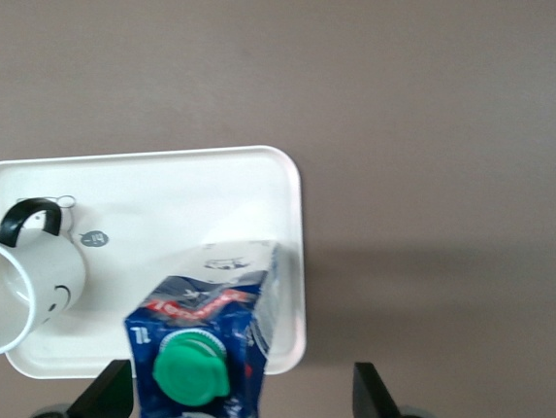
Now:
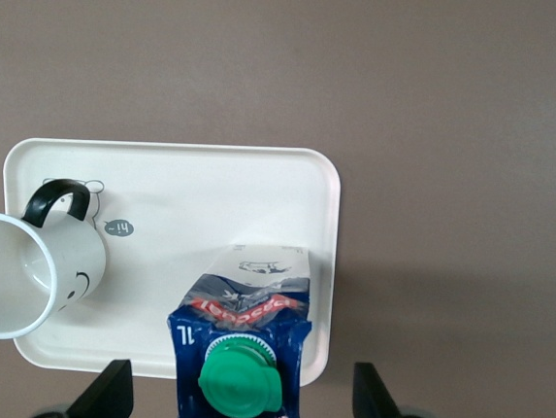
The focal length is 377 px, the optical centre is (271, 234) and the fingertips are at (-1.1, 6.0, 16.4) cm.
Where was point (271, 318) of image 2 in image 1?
[218, 312]
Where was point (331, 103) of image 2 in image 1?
[283, 99]
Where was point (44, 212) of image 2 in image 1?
[15, 232]
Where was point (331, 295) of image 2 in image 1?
[302, 282]
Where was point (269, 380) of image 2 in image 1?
[215, 369]
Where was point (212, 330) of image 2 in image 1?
[164, 329]
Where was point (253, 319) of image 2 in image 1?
[206, 314]
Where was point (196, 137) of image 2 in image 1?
[158, 145]
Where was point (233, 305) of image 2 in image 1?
[191, 303]
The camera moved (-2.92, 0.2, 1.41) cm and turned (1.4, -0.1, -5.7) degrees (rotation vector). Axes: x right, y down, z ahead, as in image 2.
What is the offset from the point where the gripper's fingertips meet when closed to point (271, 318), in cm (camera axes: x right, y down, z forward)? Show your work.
Match in image 1: (218, 312)
Lens distortion: small
Without the rotation = (218, 312) rotated by (-1.4, 0.1, 5.7) degrees = (210, 316)
Parallax in x = 210 − 271 = -61 px
Pixels from centre = 210 − 271 = -61 px
Depth = (focal length × move right − pixels from centre × move ahead) / parallax = (377 × (-2.92) − (-61) × 1.41) / (-61) = (-1100.84 − (-86.01)) / (-61) = -1014.83 / (-61) = 16.6 cm
Right of the camera = (x − centre x) × depth / focal length = (271 − 271) × 16.6 / 377 = 0.0 cm
Down from the camera = (y − centre y) × depth / focal length = (318 − 234) × 16.6 / 377 = 3.7 cm
Offset = (right, down, depth) − fingertips = (0.0, 3.7, 16.6) − (-1.1, 6.0, 16.4) = (1.1, -2.3, 0.2) cm
Would closing now pinch that exact spot? no
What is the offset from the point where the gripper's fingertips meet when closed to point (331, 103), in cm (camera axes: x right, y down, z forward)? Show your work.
Match in image 1: (283, 99)
Lens distortion: small
Without the rotation = (283, 99) rotated by (-1.4, 0.1, 5.7) degrees = (296, 111)
Parallax in x = 296 − 331 = -35 px
Pixels from centre = 296 − 271 = 25 px
Depth = (focal length × move right − pixels from centre × move ahead) / parallax = (377 × (-2.92) − 25 × 1.41) / (-35) = (-1100.84 − 35.25) / (-35) = -1136.09 / (-35) = 32.5 cm
Right of the camera = (x − centre x) × depth / focal length = (331 − 271) × 32.5 / 377 = 5.2 cm
Down from the camera = (y − centre y) × depth / focal length = (103 − 234) × 32.5 / 377 = -11.3 cm
Offset = (right, down, depth) − fingertips = (5.2, -11.3, 32.5) − (-1.1, 6.0, 16.4) = (6.3, -17.3, 16.1) cm
Would closing now pinch that exact spot? no
